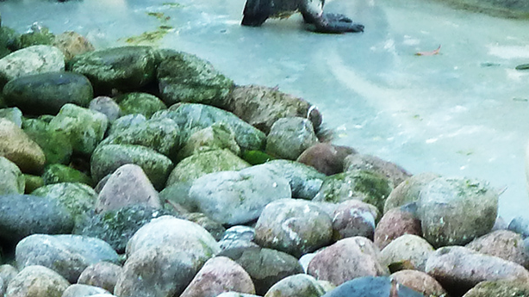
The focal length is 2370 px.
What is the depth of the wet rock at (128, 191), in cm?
1164.1
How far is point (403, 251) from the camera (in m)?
9.789
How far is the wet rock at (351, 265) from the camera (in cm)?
910.9
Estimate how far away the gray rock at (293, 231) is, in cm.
1014.8
